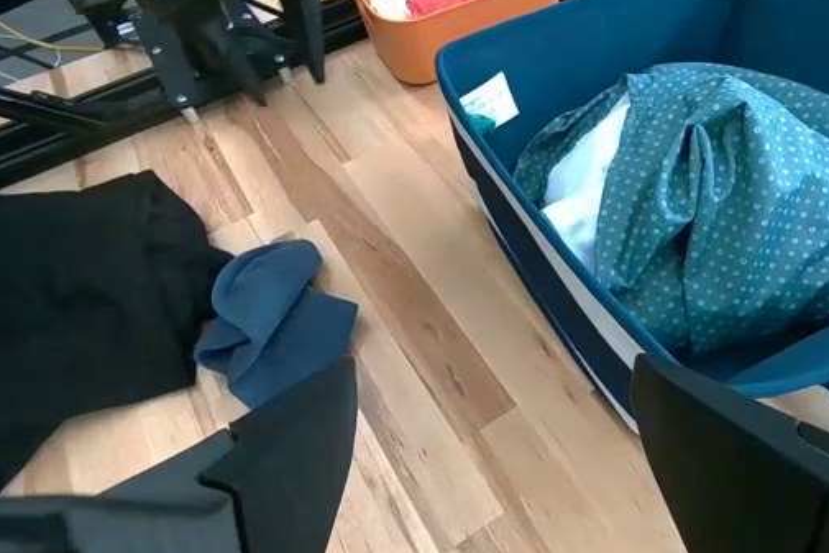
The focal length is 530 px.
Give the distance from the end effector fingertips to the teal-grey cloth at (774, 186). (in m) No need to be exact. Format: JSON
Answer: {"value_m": 0.25}
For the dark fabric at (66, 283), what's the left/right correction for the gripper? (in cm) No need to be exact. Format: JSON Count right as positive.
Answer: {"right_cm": -29}
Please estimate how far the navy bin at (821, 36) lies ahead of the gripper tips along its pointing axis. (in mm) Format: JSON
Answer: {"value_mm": 324}
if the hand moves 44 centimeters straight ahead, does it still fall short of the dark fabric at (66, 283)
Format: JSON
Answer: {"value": false}
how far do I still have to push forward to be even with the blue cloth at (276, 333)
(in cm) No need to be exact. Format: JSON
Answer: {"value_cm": 24}
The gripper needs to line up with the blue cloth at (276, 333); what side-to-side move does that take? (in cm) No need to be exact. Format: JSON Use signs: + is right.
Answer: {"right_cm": -13}
